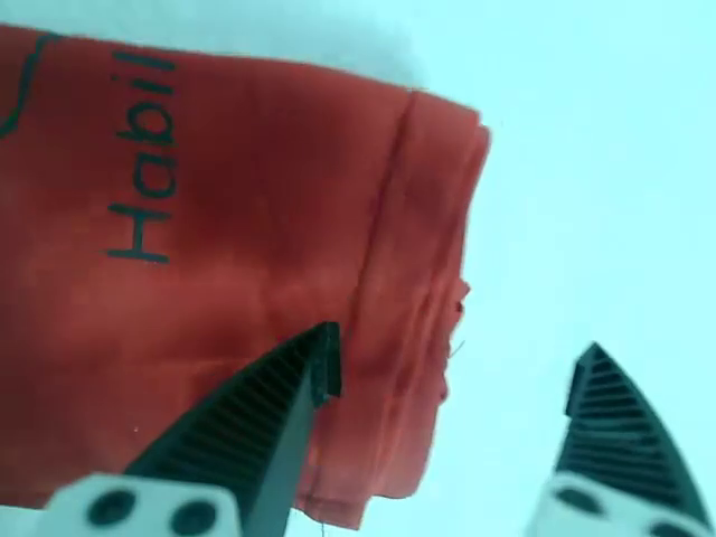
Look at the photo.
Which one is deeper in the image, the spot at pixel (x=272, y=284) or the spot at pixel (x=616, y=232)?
The spot at pixel (x=616, y=232) lies farther out.
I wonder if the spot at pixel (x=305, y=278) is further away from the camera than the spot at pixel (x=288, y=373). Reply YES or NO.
YES
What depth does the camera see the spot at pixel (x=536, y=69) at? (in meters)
Depth: 0.161 m.
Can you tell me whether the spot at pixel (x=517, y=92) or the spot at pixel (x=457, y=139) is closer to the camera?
The spot at pixel (x=457, y=139) is closest.
